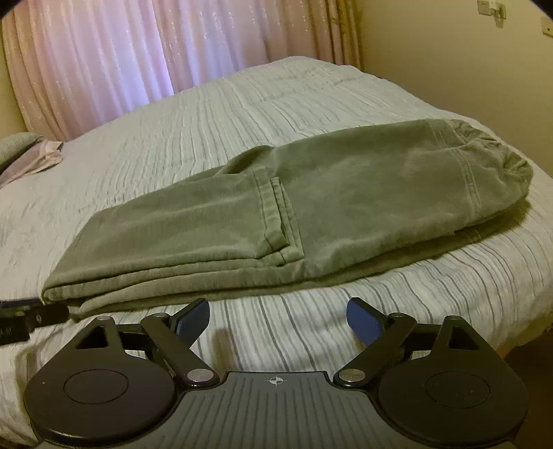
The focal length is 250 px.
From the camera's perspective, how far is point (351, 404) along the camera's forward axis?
4.7cm

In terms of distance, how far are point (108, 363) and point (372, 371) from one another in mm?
71

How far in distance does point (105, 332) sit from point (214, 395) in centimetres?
4.7

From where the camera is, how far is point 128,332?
0.077 metres

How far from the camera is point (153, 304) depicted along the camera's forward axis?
16.7 cm

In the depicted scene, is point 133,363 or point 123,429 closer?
point 123,429

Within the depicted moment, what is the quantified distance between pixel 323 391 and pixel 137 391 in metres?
0.044

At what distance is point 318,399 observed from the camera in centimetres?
5.0

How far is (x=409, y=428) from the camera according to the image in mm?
36

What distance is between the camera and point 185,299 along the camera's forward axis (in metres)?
0.168

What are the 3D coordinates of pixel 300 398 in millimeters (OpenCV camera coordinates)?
(6, 36, 51)

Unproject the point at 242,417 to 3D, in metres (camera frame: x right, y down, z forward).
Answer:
(-0.006, 0.037, 0.044)

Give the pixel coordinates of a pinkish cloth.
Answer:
(31, 159)

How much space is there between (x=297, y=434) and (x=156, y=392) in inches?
1.28

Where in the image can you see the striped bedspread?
(241, 114)

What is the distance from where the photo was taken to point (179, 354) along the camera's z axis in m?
0.067

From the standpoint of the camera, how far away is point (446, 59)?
0.891 metres
